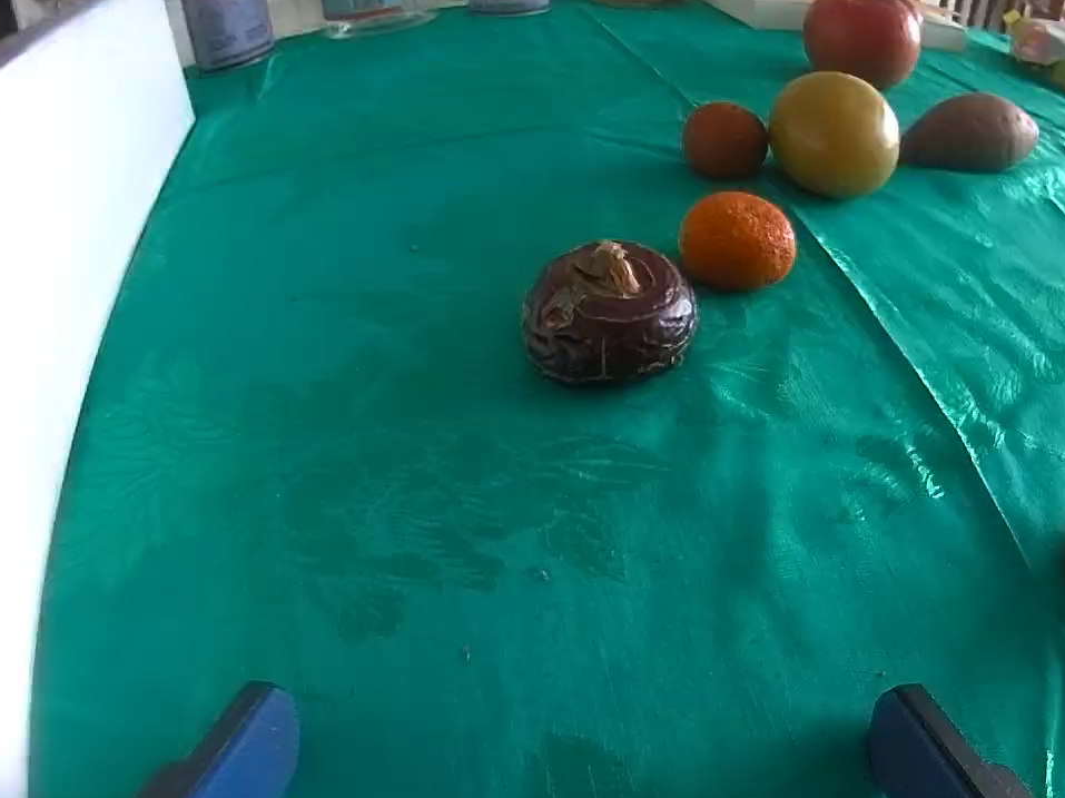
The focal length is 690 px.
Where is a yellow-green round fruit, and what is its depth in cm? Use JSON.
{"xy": [834, 134], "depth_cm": 20.3}
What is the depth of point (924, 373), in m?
0.169
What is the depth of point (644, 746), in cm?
11.1
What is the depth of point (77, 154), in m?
0.166
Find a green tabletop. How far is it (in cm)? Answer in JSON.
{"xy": [422, 538], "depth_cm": 13.8}
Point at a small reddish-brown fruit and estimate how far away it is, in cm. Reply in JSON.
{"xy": [722, 139], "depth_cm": 22.1}
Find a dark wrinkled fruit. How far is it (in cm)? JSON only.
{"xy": [608, 314], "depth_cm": 15.2}
